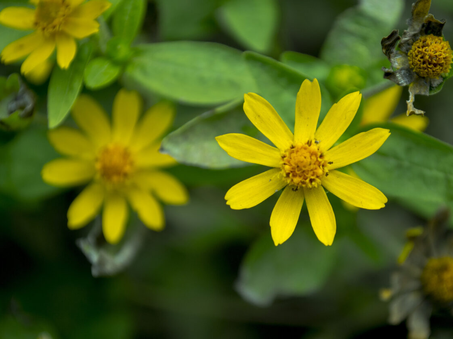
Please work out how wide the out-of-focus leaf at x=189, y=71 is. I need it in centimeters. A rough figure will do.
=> 1 cm
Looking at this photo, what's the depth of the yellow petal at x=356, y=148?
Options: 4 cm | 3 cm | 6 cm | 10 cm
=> 10 cm
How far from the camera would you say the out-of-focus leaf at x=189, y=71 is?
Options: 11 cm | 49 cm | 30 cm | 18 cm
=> 11 cm
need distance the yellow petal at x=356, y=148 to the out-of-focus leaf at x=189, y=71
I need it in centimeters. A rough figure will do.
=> 3 cm
